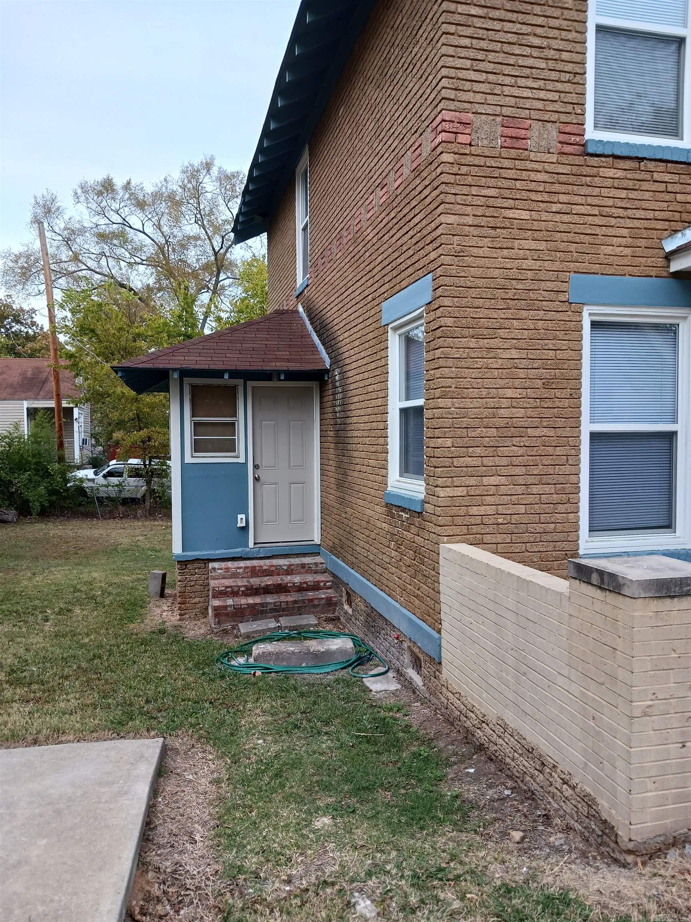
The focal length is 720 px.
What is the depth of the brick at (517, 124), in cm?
508.5
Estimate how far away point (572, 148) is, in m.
5.288
